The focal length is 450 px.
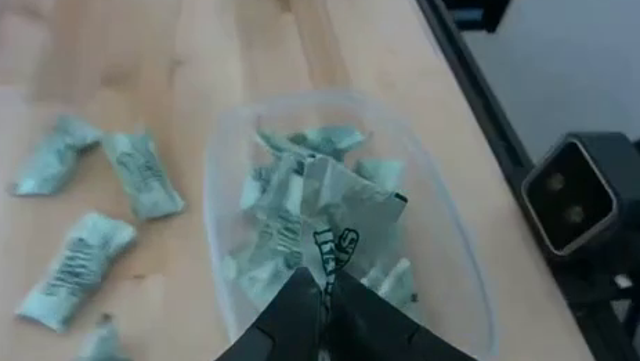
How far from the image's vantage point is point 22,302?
188mm

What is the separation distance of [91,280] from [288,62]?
0.607ft

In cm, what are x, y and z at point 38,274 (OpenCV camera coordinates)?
(-13.3, 4.4, 19.6)

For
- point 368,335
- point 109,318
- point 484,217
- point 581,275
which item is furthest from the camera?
point 484,217

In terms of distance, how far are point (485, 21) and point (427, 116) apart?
1.359 ft

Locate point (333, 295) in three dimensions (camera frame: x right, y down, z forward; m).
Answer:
(0.003, 0.023, 0.090)

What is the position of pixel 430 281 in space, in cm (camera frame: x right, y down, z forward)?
(5.2, 4.8, 21.6)

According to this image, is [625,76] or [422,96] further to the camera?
[625,76]

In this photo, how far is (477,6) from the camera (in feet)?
2.001

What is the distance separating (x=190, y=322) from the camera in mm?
191

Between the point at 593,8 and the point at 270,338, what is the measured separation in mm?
2318

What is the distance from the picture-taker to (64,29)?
30.4cm

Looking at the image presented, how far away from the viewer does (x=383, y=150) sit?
265mm

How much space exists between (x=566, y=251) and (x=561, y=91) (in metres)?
1.622

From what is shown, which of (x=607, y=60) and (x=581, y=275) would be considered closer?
(x=581, y=275)

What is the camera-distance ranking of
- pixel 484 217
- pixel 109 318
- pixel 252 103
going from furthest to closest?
pixel 252 103 → pixel 484 217 → pixel 109 318

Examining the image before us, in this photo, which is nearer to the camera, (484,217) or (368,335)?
(368,335)

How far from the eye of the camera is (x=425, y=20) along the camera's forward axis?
34.6cm

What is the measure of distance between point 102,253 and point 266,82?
0.148 m

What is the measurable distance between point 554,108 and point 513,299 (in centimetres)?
154.6

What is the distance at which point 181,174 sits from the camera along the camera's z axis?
239 mm

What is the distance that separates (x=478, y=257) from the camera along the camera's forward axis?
0.745 feet

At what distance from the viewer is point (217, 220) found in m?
0.224
